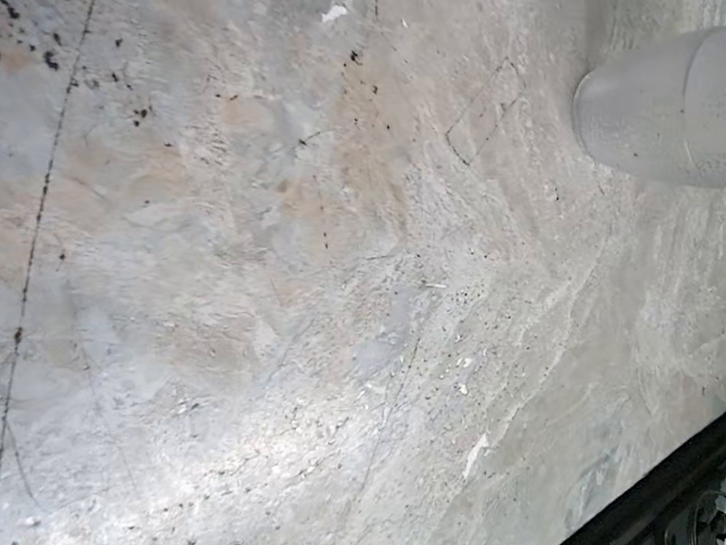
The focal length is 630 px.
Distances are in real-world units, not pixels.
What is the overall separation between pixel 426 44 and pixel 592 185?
0.425 feet

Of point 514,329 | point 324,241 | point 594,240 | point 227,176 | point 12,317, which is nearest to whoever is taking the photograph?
point 12,317

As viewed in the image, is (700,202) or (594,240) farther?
(700,202)

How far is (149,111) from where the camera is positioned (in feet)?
0.78

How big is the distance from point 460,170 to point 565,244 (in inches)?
3.28

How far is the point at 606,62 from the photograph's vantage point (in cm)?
34.2

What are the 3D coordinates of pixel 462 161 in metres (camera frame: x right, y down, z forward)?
(0.048, -0.049, 0.301)

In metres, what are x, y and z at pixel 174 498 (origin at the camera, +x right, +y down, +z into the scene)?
(-0.062, 0.075, 0.256)

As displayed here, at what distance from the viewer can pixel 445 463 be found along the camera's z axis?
1.040 feet

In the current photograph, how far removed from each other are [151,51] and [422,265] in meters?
0.13

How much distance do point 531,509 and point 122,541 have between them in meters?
0.20

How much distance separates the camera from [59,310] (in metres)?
0.23

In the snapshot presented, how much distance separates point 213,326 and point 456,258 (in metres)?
0.11

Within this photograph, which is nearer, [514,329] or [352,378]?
[352,378]

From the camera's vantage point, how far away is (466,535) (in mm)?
329

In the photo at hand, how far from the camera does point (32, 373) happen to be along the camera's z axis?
23.2cm

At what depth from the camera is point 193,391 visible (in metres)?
0.26

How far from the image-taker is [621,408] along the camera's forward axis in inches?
15.16

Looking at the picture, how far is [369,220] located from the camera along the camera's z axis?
0.922ft

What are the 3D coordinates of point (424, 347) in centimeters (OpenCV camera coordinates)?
(3.0, 3.3, 30.3)

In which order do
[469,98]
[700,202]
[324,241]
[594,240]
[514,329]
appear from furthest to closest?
[700,202] > [594,240] > [514,329] > [469,98] > [324,241]

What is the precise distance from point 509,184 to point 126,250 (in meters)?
0.17

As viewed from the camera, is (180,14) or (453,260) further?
(453,260)
